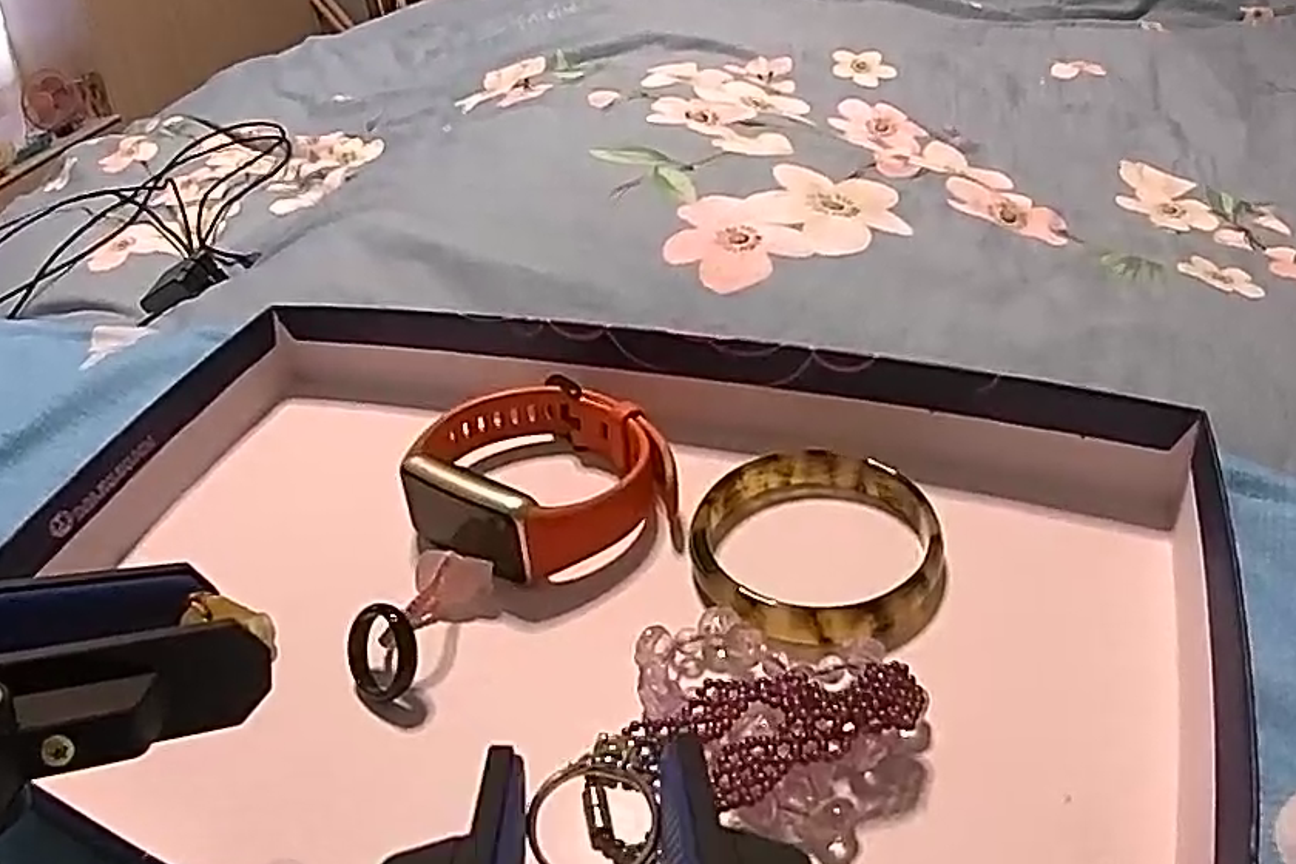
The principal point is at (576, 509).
pos of the orange watch relative to cam, x right, y down, z forward, in cm
Answer:
(-2.7, -0.7, 22.9)
